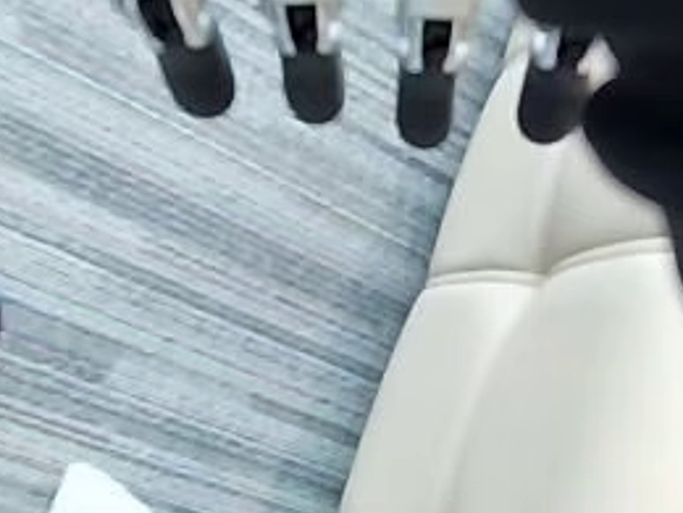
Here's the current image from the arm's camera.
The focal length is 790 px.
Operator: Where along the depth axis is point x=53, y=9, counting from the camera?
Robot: 56.9 centimeters.
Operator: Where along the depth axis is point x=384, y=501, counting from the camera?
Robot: 48.7 centimeters.
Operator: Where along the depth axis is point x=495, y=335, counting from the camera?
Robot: 45.6 centimeters.
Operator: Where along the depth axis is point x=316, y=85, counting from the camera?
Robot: 20.0 centimeters.
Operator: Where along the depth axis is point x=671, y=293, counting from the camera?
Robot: 33.4 centimeters.
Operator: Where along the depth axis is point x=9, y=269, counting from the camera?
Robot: 55.1 centimeters.
